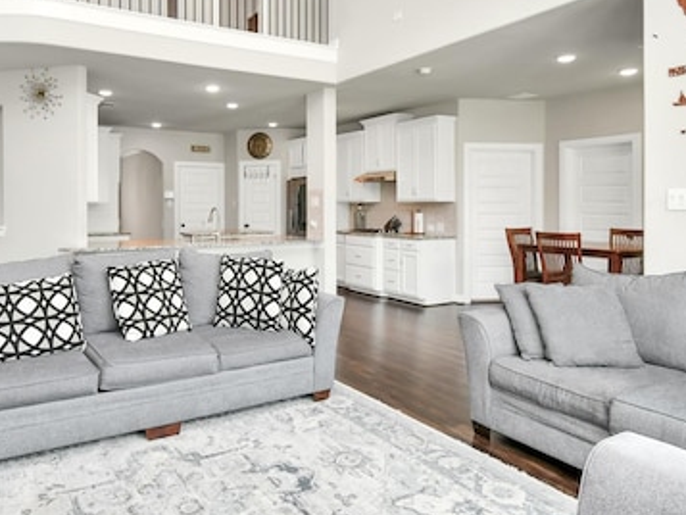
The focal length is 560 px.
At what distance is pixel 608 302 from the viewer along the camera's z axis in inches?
121

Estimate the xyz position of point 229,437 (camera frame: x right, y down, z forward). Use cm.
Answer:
(-62, 95, 311)

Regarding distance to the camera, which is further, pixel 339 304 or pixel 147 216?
pixel 147 216

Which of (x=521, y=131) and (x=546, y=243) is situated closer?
(x=546, y=243)

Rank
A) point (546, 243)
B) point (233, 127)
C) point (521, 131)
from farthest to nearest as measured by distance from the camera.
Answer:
point (233, 127) → point (521, 131) → point (546, 243)

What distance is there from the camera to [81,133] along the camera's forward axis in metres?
5.02

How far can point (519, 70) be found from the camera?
5463 millimetres

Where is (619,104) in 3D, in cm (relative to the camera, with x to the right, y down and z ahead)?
(305, -172, 636)

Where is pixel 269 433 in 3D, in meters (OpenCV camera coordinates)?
(-0.41, 0.95, 3.18)

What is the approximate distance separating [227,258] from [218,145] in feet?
20.1

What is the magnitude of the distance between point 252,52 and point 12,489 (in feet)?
13.6

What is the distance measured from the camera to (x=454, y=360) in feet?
15.3

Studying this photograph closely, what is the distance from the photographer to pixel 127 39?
4.62 metres

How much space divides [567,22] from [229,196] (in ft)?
21.8

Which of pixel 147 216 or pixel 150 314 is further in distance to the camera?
pixel 147 216

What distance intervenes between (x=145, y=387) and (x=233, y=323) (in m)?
0.84

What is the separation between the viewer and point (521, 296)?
314cm

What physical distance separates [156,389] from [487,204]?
17.0ft

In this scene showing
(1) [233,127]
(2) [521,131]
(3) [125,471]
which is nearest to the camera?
(3) [125,471]

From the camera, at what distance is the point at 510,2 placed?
3995 millimetres

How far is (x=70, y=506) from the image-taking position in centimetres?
241

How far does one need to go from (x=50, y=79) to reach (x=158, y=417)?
11.8ft

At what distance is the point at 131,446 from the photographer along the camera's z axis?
2.97 meters
